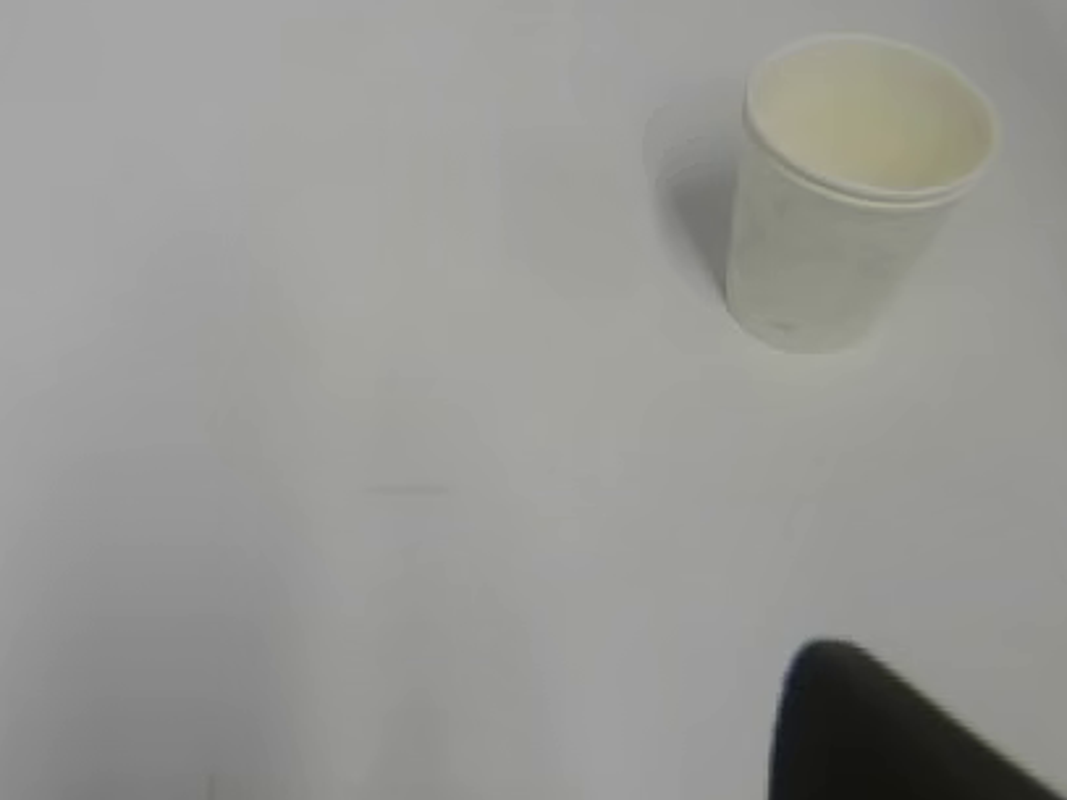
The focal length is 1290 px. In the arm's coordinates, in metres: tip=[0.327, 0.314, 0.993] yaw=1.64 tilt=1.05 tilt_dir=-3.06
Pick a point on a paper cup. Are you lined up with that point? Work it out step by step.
Paper cup: at (853, 192)
Where the gripper would land if lowered straight down: below the image
Gap right in the image ≈ 0.130 m
Gap up in the image ≈ 0.214 m
Image right, in the arm's axes = (cos(yaw), sin(yaw)) = (cos(1.64), sin(1.64)) = (-0.069, 0.998)
Image up, in the arm's axes = (-sin(yaw), cos(yaw)) = (-0.998, -0.069)
Move = gap right · image right + gap up · image up = 0.130 · (-0.069, 0.998) + 0.214 · (-0.998, -0.069) = (-0.223, 0.115) m
New position = tip + move = (0.327, 0.314) + (-0.223, 0.115) = (0.104, 0.429) m
Distance to move = √((-0.223)² + 0.115²) = 0.251 m
Lined up (within 0.02 m)? 0.251 ≥ 0.02, so no
